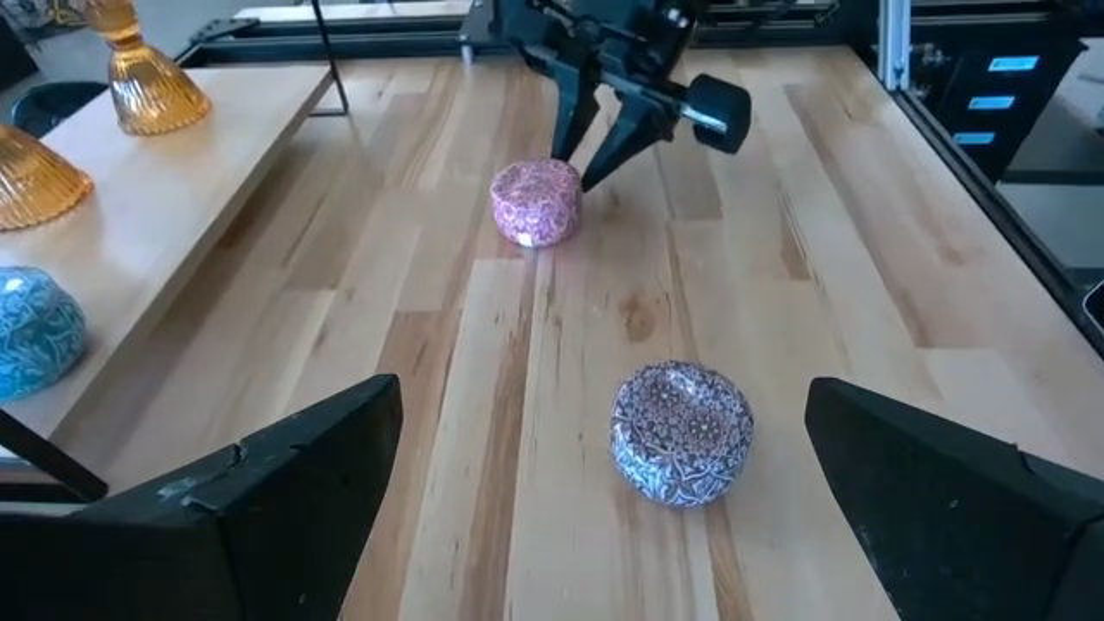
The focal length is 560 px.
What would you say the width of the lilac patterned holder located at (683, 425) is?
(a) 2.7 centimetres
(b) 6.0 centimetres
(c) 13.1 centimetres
b
